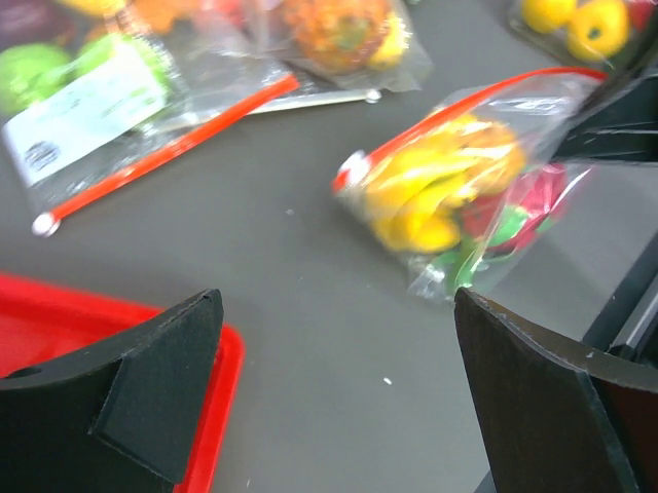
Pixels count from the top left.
**how far is the point at (265, 470) from the point at (36, 37) in real life
(a) 0.424 m
(b) 0.773 m**
(a)

**The point at (113, 444) — depth?
(a) 0.054 m
(b) 0.025 m
(c) 0.037 m
(d) 0.079 m**
(d)

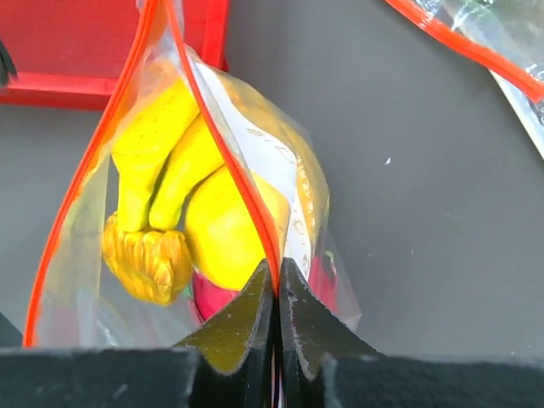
**how far is the point at (456, 143) from the point at (56, 56) in real life
(a) 0.623 m
(b) 1.081 m
(c) 0.207 m
(d) 0.359 m**
(d)

**The point at (456, 143) — depth?
(a) 1.350 m
(b) 0.703 m
(c) 0.366 m
(d) 0.191 m**
(c)

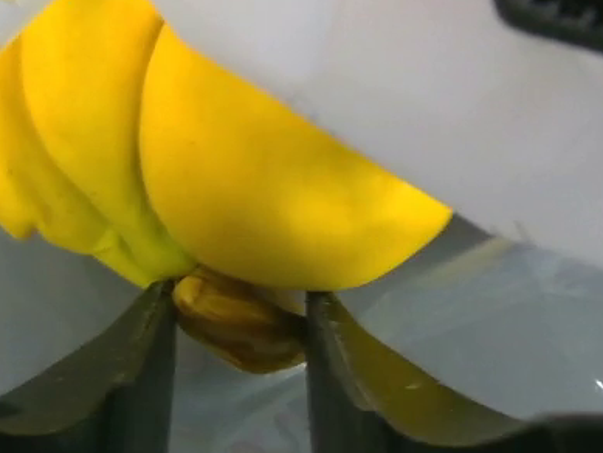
**how far is the point at (527, 379) from the point at (123, 149) in real life
(a) 0.257 m
(b) 0.455 m
(c) 0.805 m
(d) 0.145 m**
(d)

**The point at (527, 379) — depth?
(a) 0.090 m
(b) 0.431 m
(c) 0.197 m**
(c)

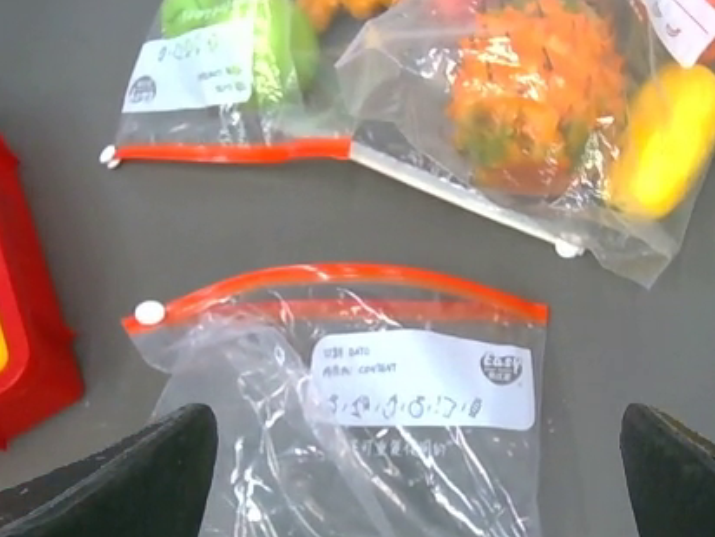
**how far is the point at (629, 235) from the point at (209, 84) in real life
(a) 0.516 m
(b) 0.309 m**
(b)

**The point at (389, 223) — depth?
(a) 0.768 m
(b) 0.472 m**
(b)

